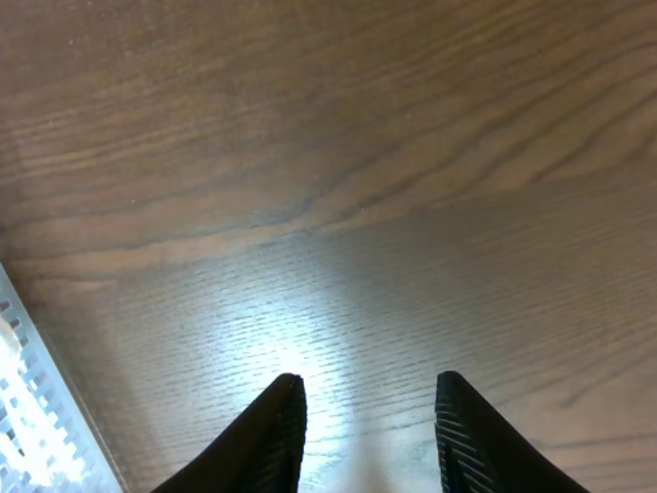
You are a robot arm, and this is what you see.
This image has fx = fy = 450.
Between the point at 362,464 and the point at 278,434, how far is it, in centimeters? Roughly 31.5 cm in a straight line.
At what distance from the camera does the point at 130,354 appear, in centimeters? The point at 130,354 sits about 33.0 cm away.
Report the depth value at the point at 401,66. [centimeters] It's roughly 26.3 cm from the lens.
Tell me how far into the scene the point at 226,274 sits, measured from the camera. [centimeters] About 30.8 cm from the camera.
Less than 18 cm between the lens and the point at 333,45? no
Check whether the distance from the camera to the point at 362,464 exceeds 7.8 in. yes
